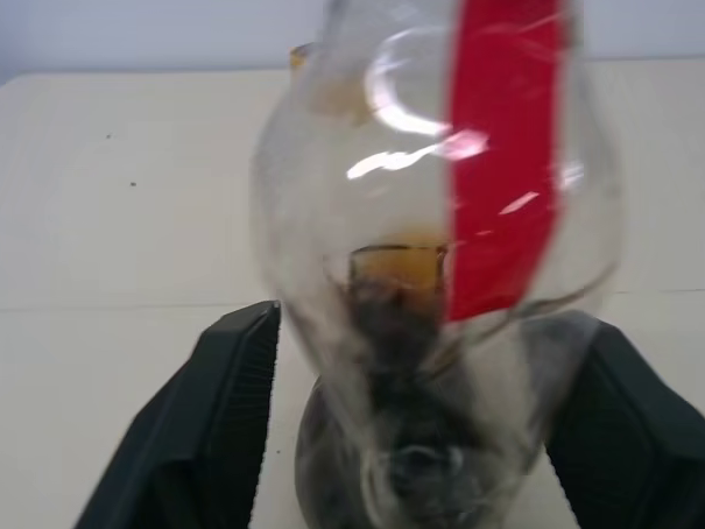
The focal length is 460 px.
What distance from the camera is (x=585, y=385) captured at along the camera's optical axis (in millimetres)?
74

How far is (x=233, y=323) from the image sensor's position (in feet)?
0.270

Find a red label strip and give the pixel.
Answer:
(500, 153)

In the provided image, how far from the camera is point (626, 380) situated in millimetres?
68

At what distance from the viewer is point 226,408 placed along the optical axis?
64 millimetres

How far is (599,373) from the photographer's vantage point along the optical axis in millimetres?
71

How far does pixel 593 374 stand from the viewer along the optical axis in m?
0.072

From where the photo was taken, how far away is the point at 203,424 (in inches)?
2.38

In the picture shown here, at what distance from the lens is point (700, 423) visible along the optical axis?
0.063 meters

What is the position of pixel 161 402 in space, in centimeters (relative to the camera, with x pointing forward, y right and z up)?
(6.4, -2.7, -1.9)
